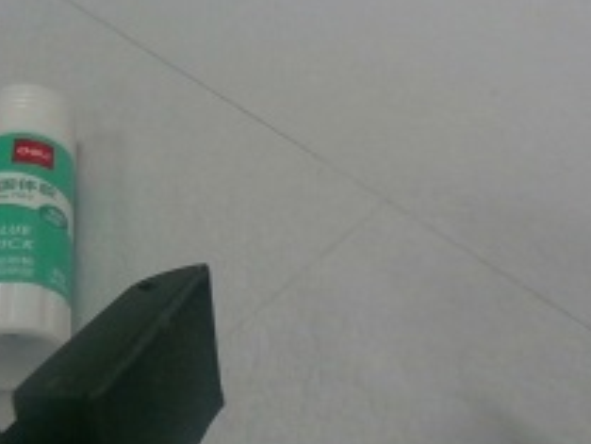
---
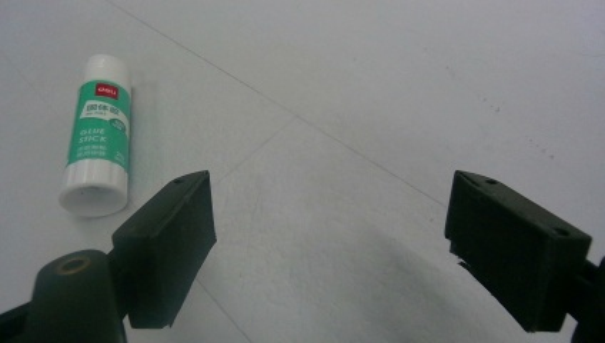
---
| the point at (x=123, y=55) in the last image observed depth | 22.3 centimetres. |
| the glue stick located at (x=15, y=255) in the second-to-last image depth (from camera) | 16.5 centimetres. |
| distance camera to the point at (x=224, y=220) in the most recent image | 14.1 centimetres. |
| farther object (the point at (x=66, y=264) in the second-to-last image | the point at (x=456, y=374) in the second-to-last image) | The point at (x=66, y=264) in the second-to-last image. |
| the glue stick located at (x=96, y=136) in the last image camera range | 14.4 centimetres. |
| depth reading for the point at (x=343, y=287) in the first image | 16.8 centimetres. |
